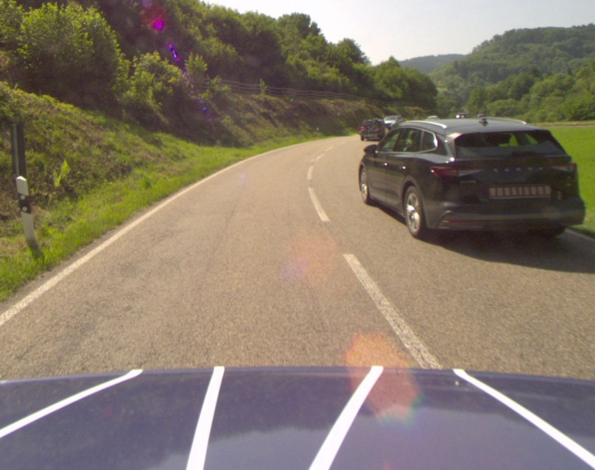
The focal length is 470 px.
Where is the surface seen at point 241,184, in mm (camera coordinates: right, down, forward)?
(-1584, -1343, 12652)

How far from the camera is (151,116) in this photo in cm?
2254

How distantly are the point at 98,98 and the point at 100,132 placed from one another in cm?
566

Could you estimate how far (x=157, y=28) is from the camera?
35.5 metres

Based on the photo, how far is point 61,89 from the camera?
610 inches

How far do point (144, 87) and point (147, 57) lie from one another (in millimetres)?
6485

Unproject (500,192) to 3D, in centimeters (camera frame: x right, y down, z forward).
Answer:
(178, -42, 461)

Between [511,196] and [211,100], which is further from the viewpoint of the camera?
[211,100]

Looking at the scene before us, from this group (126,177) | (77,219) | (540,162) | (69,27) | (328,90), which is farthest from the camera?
(328,90)

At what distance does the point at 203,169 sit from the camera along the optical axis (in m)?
15.8

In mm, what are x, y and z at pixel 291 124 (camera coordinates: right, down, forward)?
(-711, -9508, 40252)

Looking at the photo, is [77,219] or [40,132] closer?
[77,219]

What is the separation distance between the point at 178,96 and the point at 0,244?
2262 cm

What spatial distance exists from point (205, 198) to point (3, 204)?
15.1 feet

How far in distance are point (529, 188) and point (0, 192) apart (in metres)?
7.64

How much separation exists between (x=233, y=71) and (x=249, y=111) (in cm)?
1276

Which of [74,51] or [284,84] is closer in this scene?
[74,51]

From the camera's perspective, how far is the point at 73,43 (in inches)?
621

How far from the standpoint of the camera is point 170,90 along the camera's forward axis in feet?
87.7

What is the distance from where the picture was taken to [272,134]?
3411cm

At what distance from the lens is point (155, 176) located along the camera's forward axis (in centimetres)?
1249

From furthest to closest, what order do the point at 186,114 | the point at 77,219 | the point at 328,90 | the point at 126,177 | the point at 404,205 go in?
the point at 328,90
the point at 186,114
the point at 126,177
the point at 77,219
the point at 404,205

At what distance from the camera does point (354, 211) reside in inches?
351
